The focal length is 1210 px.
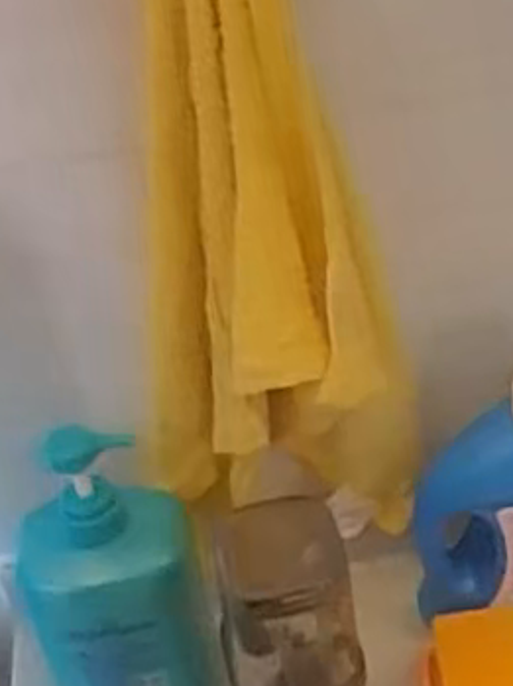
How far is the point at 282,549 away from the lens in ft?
2.10

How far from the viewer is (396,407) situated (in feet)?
2.35

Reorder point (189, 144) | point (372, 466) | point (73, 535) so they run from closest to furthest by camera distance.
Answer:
1. point (189, 144)
2. point (73, 535)
3. point (372, 466)

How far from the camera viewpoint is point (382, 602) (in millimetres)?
839

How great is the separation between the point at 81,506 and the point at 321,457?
154 millimetres

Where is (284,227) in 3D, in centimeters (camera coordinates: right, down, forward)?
(1.4, -6.0, 62.1)

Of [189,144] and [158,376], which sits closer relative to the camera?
[189,144]

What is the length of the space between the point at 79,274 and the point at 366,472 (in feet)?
0.74

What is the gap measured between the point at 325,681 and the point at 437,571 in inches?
6.64

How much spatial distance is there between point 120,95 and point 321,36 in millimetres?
163

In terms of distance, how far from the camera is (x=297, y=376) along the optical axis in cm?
62.7

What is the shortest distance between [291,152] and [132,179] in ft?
0.29

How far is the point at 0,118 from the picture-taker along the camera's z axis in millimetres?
624

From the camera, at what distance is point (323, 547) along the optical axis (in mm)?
632

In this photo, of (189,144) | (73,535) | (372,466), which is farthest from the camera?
(372,466)

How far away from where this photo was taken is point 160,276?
2.210 feet

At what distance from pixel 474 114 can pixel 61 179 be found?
267 mm

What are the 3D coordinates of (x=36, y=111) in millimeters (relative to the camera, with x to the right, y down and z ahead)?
(-112, -118, 622)

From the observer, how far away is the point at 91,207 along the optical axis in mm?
652

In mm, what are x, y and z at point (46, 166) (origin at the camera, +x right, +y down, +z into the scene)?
(-110, -93, 639)

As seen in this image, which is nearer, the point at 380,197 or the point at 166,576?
the point at 166,576

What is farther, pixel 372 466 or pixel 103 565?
pixel 372 466

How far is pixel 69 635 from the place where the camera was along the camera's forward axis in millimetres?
710
